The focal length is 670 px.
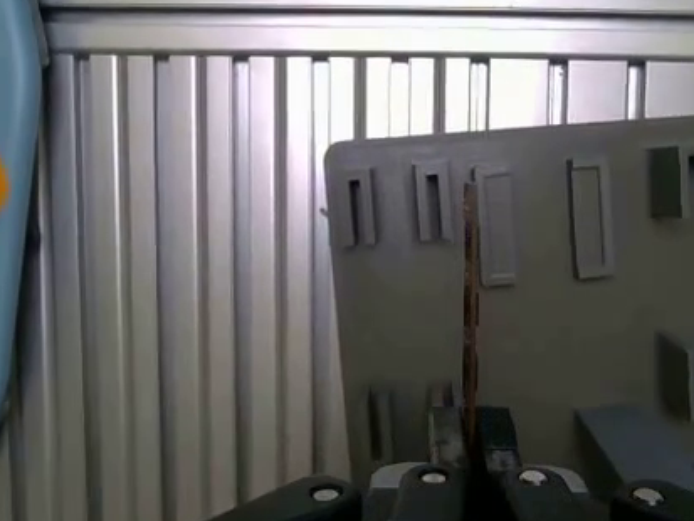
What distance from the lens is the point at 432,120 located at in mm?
326

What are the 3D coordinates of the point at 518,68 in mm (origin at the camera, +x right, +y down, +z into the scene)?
(85, -96, 319)

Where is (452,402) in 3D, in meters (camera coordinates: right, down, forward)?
(0.053, 0.070, 0.330)

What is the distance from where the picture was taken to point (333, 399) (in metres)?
0.35

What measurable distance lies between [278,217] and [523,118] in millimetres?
133

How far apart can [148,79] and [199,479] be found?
207 millimetres

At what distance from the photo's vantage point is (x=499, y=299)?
1.070 ft

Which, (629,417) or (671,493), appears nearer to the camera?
(671,493)

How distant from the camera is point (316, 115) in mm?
332

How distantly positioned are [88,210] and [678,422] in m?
0.32

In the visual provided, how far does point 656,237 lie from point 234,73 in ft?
0.74

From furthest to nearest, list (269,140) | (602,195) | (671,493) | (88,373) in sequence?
1. (88,373)
2. (269,140)
3. (602,195)
4. (671,493)

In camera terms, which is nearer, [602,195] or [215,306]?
[602,195]

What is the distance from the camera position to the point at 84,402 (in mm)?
361

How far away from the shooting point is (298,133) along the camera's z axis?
0.33 metres

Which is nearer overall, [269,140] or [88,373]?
[269,140]

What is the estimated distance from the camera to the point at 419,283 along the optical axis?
0.33 m

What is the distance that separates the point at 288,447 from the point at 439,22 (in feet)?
0.76

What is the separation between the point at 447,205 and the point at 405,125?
0.154 feet

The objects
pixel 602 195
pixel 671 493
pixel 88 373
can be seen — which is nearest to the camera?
pixel 671 493

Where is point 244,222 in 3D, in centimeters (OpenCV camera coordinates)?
(-5.1, -1.9, 34.2)

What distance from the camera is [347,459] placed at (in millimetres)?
351

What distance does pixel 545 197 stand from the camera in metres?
0.32
